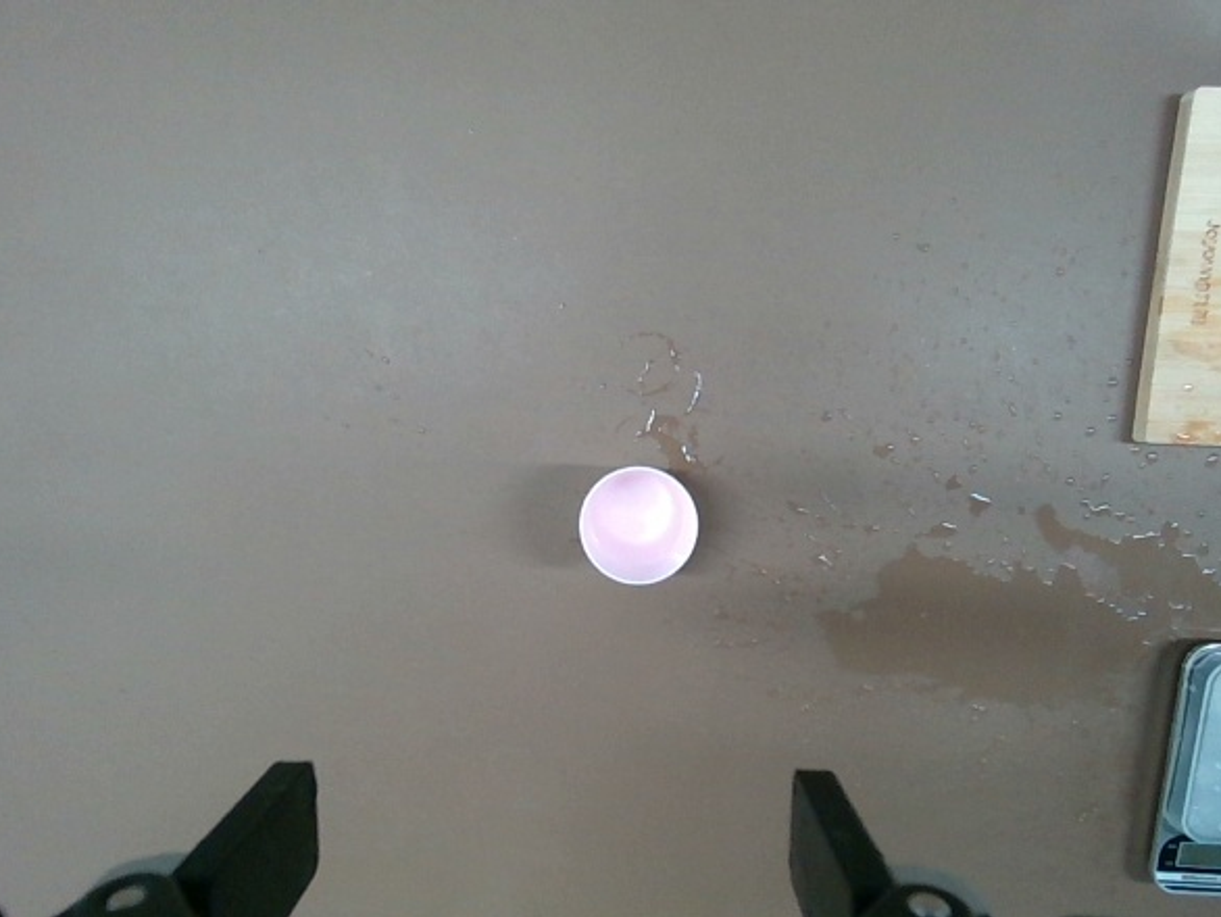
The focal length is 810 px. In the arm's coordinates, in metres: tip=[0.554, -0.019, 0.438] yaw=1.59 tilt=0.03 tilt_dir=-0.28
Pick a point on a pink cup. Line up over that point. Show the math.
Pink cup: pixel (638, 515)
Where the gripper would land: (598, 528)
Error right in the image ≈ 0.028 m
Error up in the image ≈ 0.004 m
Image right, in the arm's axes = (cos(yaw), sin(yaw)) = (cos(1.59), sin(1.59)) = (-0.019, 1.000)
Image up, in the arm's axes = (-sin(yaw), cos(yaw)) = (-1.000, -0.019)
Move = error right × image right + error up × image up = 0.028 × (-0.019, 1.000) + 0.004 × (-1.000, -0.019) = (-0.005, 0.028) m
Target = tip + move = (0.554, -0.019) + (-0.005, 0.028) = (0.549, 0.009) m
Length of the move = √((-0.005)² + 0.028²) = 0.028 m
Lined up already (within 0.02 m)? 0.028 ≥ 0.02, so no
